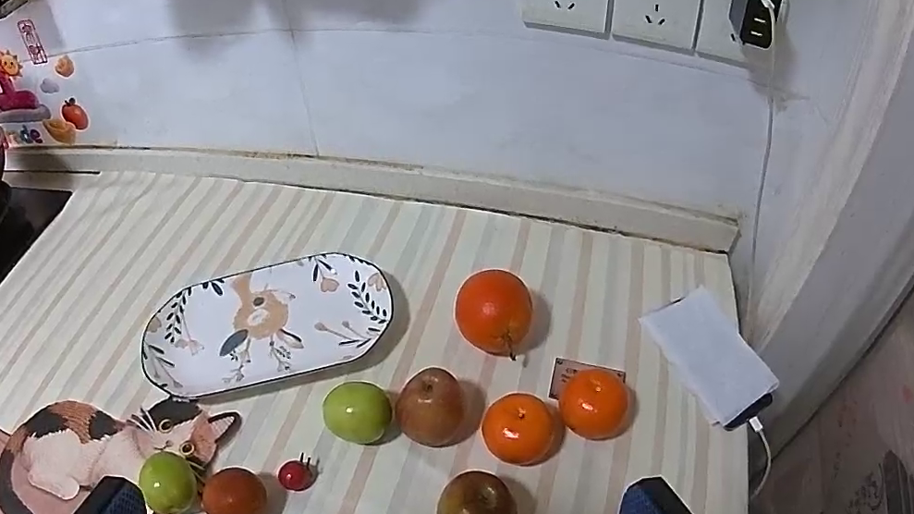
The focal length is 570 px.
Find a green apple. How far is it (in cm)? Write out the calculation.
Location: (358, 409)
Endpoints: (323, 413), (392, 413)
Size in pixels = 392 - 323 = 69 px
Real size ≈ 6.1 cm
Distance = focal length × real size / size in pixels = 570 × 6.1 / 69 = 50.4 cm
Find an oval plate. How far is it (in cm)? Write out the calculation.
Location: (311, 313)
Endpoints: (141, 354), (391, 295)
Size in pixels = √((391 - 141)² + (354 - 295)²) = 257 px
Real size ≈ 27.8 cm
Distance = focal length × real size / size in pixels = 570 × 27.8 / 257 = 61.7 cm
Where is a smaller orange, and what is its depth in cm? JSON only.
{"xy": [594, 397], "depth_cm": 47.4}
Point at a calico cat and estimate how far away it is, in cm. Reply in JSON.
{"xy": [70, 443], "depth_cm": 54.1}
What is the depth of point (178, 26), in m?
0.63
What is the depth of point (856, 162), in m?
0.35
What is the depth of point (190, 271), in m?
0.69
